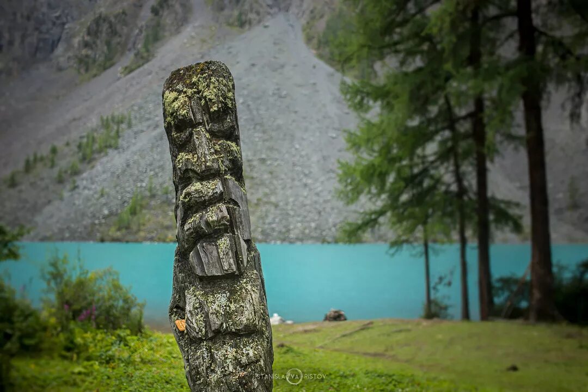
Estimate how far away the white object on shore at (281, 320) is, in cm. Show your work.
Edges: (269, 320), (293, 321)
True size ≈ 32.4 cm
Apparent size = √((293 − 269)² + (321 − 320)²) = 24 px
Focal length ≈ 490 px
Distance = focal length × true size / apparent size = 490 × 32.4 / 24 = 661.5 cm
